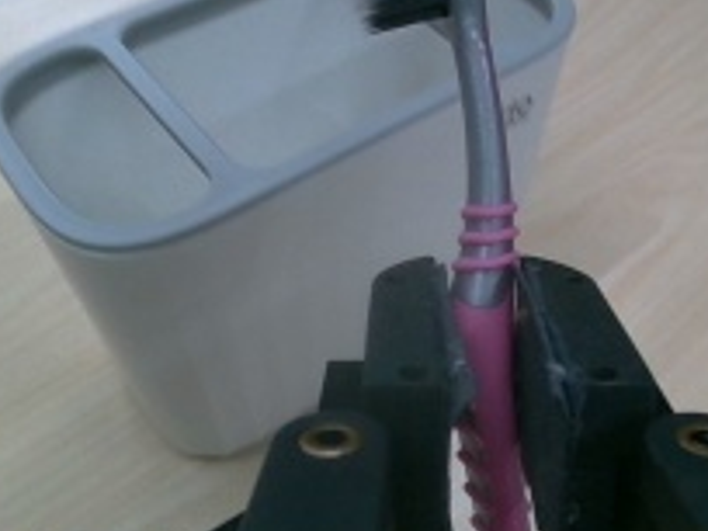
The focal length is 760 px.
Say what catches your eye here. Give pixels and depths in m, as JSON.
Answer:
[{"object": "grey holder", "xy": [244, 189], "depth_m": 0.160}]

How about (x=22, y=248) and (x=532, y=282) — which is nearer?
(x=532, y=282)

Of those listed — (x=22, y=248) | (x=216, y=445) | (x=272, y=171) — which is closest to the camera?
(x=272, y=171)

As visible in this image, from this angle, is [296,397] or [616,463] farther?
[296,397]

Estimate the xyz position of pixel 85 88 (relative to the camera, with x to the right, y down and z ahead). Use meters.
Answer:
(-0.069, -0.046, 0.199)

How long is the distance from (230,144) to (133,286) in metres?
0.09

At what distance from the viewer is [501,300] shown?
0.10 metres

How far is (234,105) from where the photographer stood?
0.774 ft

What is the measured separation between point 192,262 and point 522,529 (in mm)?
95

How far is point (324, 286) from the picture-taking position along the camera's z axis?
0.672ft

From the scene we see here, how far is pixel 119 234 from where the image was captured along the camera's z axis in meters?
0.15

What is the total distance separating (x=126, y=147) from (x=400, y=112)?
8.0cm

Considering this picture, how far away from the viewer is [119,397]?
10.21 inches

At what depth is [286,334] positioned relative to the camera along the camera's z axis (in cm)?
21.0

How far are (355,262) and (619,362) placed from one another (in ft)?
0.43

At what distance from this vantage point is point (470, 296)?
9.6 centimetres

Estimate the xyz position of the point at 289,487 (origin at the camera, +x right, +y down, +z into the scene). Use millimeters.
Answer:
(-5, 19, 66)

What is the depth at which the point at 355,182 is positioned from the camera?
0.18 m
